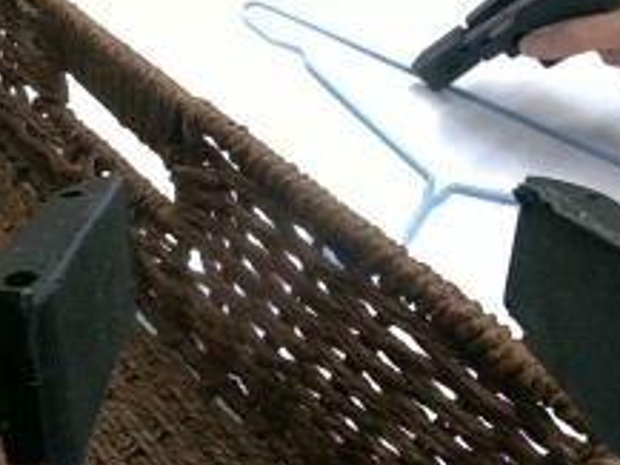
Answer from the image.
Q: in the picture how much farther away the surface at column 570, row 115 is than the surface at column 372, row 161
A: 0.071 m
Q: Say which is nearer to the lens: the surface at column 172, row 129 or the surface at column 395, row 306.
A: The surface at column 395, row 306
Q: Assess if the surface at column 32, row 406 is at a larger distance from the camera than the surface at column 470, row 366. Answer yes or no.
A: No
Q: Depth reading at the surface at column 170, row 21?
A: 0.438 m
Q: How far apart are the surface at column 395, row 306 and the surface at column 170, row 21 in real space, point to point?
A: 0.349 m
